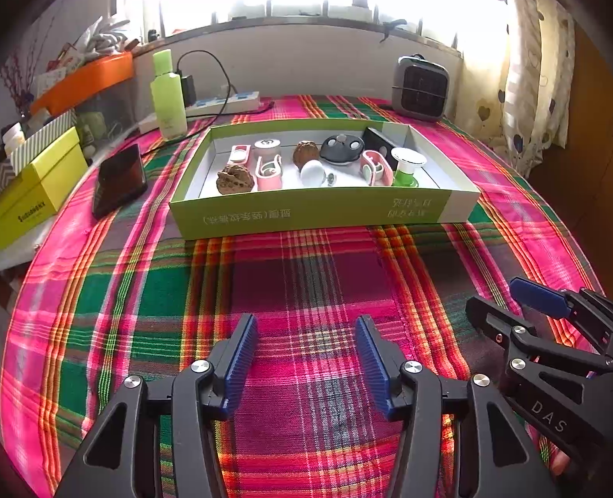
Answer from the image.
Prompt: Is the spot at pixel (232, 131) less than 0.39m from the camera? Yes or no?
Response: Yes

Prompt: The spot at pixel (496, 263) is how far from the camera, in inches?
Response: Roughly 6.1in.

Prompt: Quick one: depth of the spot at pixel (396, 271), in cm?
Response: The camera is 15.0cm from the spot at pixel (396, 271).

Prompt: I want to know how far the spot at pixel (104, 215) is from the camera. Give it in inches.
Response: About 7.5in from the camera.

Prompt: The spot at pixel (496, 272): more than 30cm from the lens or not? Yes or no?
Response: No

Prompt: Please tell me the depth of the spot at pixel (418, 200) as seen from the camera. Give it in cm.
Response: Looks like 16.1cm.

